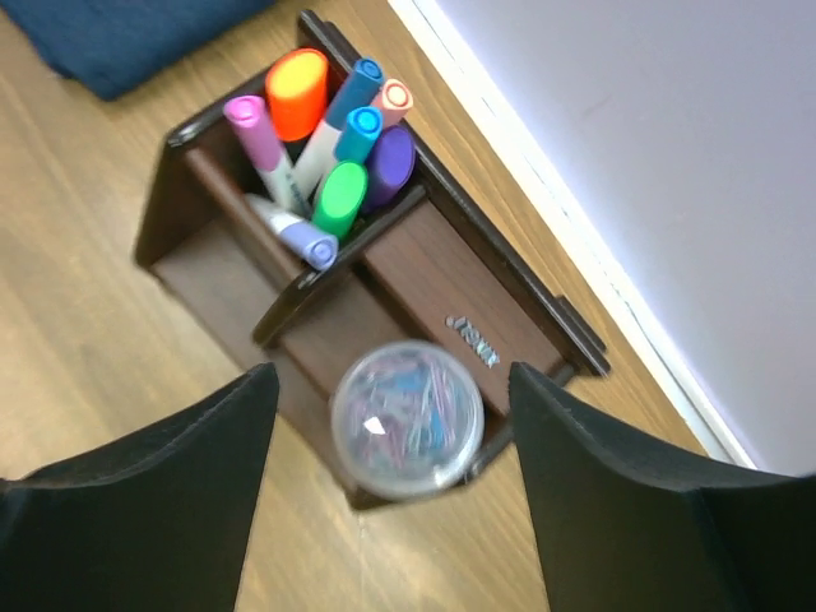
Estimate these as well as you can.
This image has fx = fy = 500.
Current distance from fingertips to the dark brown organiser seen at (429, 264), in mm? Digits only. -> 77
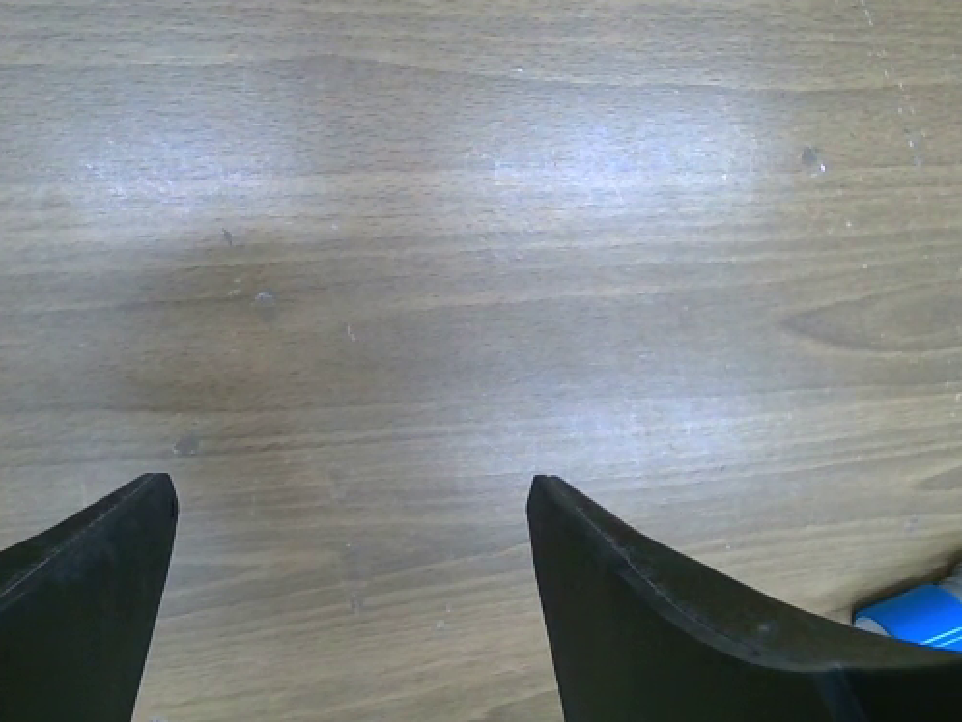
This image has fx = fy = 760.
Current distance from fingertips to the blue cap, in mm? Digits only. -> 263
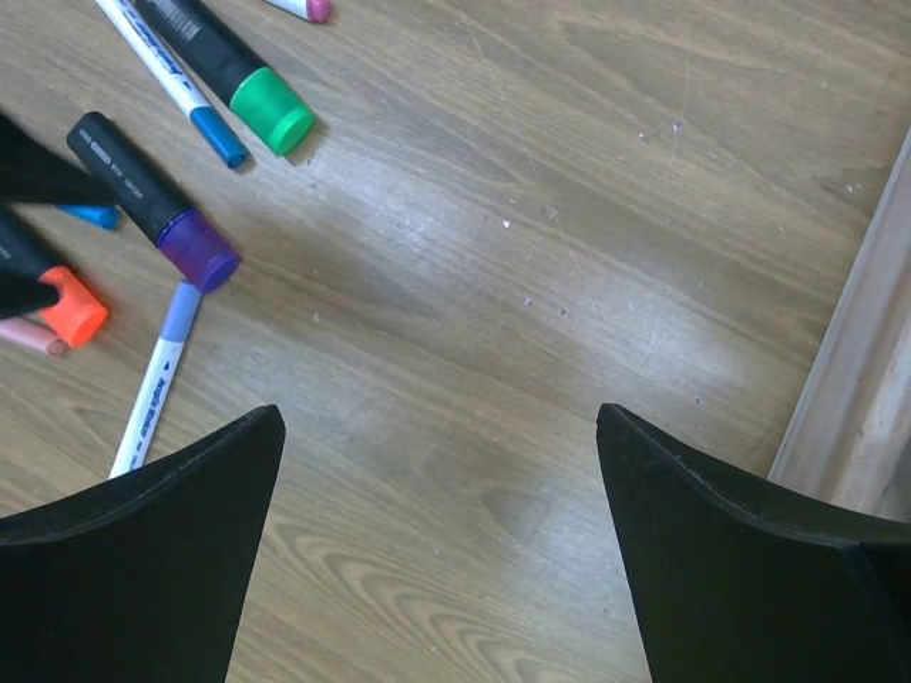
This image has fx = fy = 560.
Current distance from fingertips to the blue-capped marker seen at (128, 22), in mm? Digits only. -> 263
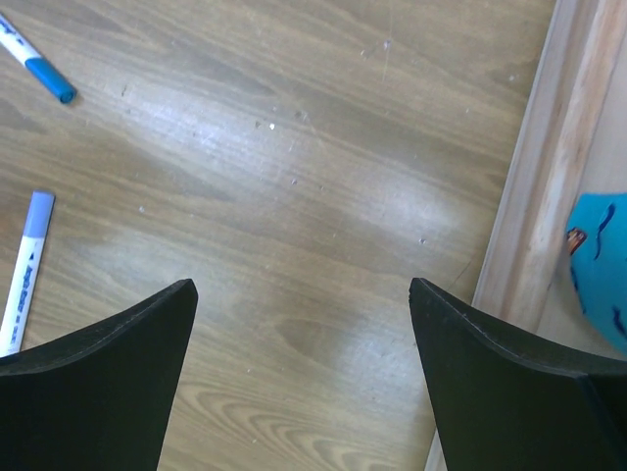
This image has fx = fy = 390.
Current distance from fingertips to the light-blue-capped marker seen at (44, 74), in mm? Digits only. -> 228
